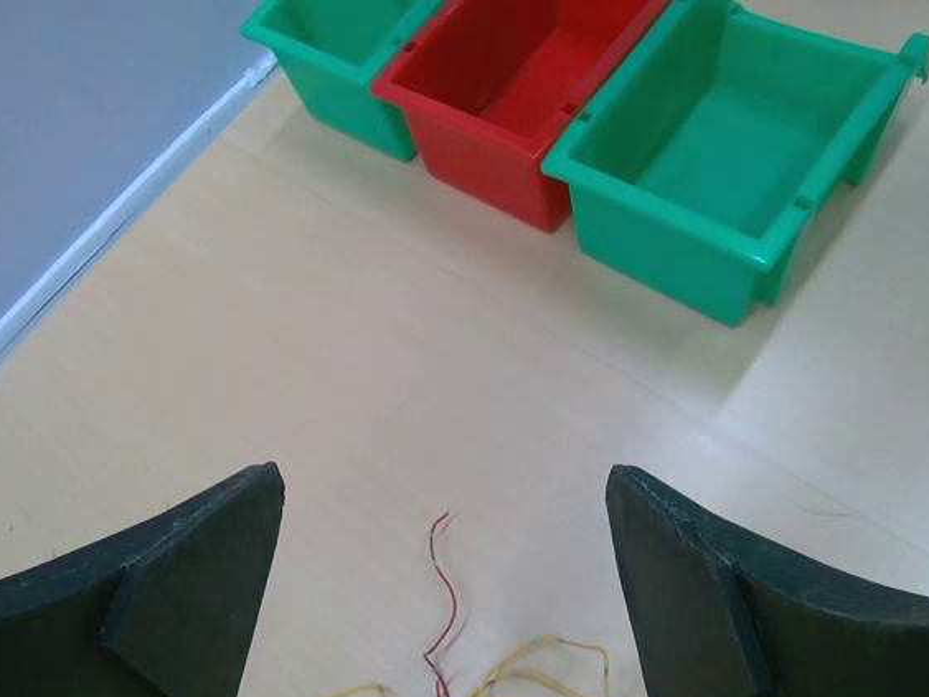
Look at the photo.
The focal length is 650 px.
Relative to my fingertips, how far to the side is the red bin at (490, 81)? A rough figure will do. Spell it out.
right by two centimetres
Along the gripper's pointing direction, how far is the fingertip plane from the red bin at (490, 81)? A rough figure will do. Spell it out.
thirty-five centimetres
